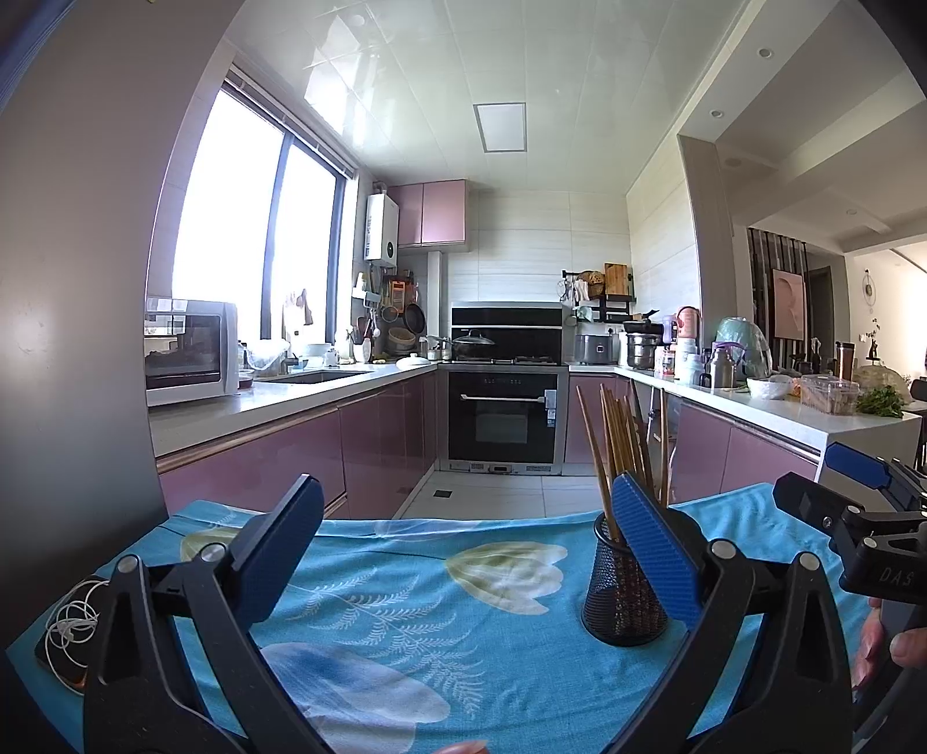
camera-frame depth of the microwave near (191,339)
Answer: 26.6 inches
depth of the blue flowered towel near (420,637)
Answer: 9.2 inches
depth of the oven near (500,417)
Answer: 98.6 inches
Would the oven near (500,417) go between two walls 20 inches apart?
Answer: No
